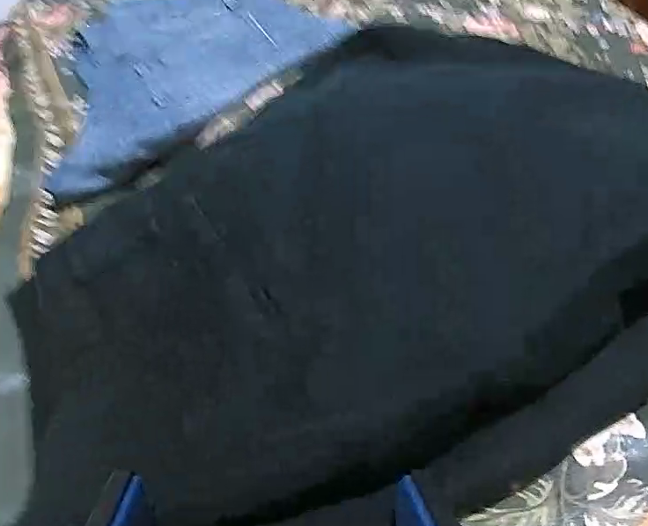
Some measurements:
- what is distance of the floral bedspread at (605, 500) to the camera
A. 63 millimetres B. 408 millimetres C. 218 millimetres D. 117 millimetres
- D. 117 millimetres
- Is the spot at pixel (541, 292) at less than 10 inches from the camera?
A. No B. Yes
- B. Yes
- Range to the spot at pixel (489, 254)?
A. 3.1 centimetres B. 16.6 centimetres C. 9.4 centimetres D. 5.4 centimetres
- B. 16.6 centimetres
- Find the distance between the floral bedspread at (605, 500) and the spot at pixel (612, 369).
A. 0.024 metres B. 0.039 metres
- B. 0.039 metres
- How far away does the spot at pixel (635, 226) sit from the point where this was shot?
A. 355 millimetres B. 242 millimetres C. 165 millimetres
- C. 165 millimetres
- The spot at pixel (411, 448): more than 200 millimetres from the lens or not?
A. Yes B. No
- B. No
